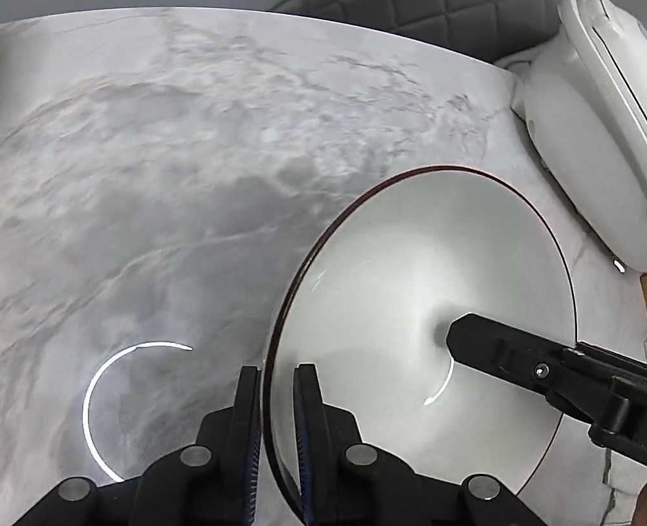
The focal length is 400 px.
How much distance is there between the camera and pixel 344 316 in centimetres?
14.7

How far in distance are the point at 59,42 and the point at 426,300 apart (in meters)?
0.390

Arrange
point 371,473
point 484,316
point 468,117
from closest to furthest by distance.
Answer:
point 371,473 < point 484,316 < point 468,117

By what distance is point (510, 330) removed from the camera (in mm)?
157

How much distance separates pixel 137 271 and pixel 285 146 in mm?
164

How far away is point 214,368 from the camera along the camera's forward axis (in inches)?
10.20

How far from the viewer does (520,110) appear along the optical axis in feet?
1.577

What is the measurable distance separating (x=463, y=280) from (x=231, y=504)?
0.448 feet

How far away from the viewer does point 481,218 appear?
158mm

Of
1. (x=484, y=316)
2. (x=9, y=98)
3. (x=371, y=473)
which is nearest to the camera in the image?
(x=371, y=473)

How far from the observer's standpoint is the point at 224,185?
0.300m

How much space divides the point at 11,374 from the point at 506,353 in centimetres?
29.5

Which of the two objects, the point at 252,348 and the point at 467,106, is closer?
the point at 252,348

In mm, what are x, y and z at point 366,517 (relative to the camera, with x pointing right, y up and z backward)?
(9, -48, -64)

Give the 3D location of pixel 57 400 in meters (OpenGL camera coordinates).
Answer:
(-0.176, -0.092, -0.210)

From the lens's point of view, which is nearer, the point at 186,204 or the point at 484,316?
the point at 484,316

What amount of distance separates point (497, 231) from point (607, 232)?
34.3cm

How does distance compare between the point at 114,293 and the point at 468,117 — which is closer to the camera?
the point at 114,293

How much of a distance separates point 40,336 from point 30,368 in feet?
0.081

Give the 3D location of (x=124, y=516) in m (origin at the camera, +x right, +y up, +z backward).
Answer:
(-0.037, -0.049, -0.058)

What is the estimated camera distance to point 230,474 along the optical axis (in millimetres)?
72

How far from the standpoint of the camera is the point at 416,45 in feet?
1.505

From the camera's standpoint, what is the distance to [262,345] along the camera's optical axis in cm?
27.6
